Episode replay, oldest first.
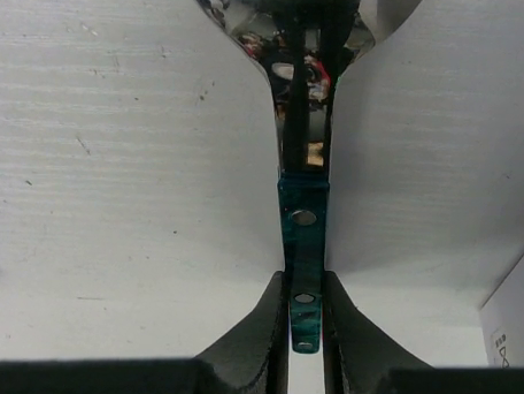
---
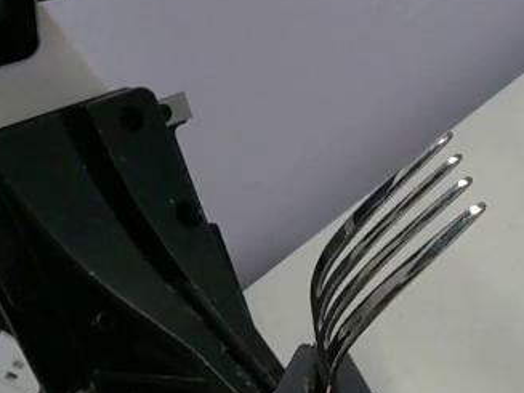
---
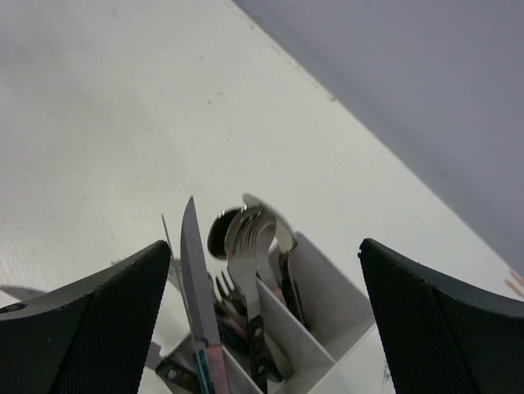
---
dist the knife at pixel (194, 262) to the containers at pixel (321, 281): 12.2 cm.
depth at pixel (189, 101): 49.5 cm.
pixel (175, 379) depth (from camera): 24.4 cm.
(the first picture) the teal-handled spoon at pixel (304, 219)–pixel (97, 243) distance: 7.3 cm.
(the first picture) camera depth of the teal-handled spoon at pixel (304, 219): 10.9 cm.
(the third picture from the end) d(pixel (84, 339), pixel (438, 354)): 16.7 cm.
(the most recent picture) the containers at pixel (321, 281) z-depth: 26.7 cm.
